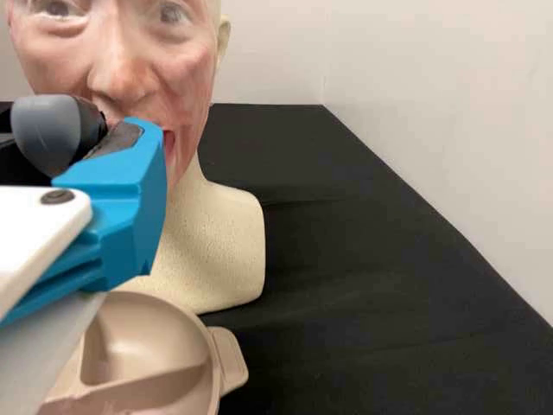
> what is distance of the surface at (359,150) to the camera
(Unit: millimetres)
Close to 689 mm.
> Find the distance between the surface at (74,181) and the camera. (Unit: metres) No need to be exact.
I'd estimate 0.07 m.
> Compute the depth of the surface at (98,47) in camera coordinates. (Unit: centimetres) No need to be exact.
Maybe 19 cm.
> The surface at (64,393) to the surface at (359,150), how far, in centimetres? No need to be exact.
Close to 58 cm.
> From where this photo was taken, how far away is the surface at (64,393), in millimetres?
Maybe 235 mm.
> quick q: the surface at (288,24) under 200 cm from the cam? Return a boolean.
True
